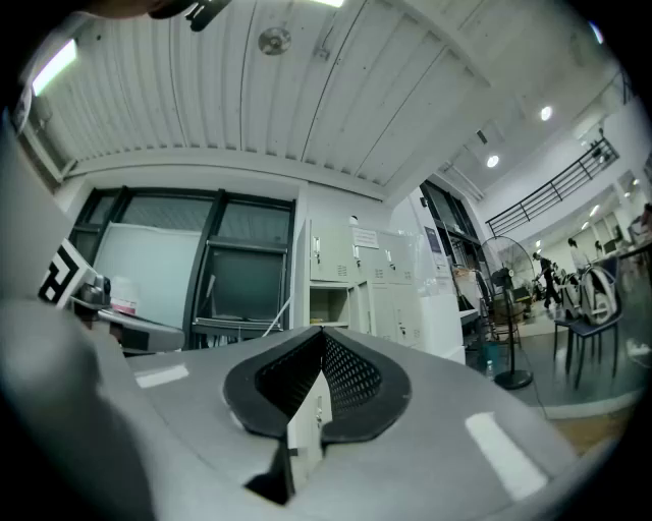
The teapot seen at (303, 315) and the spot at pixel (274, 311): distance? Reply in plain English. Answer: I don't see the teapot anywhere in the frame.
